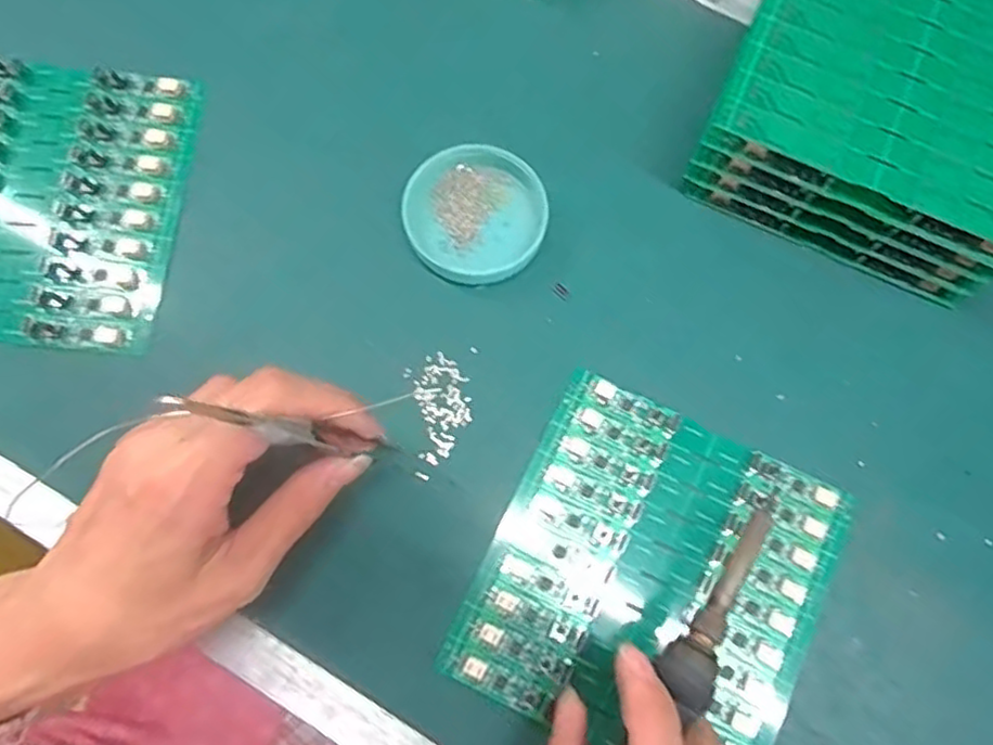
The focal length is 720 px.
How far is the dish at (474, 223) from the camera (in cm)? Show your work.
Opposite edges: (400, 214), (549, 214)
Physical size ≈ 6.8 cm
Size in the image = 549 - 400 = 149 px
Distance from the camera = focal length · physical size / size in the image = 720 · 6.8 / 149 = 32.9 cm
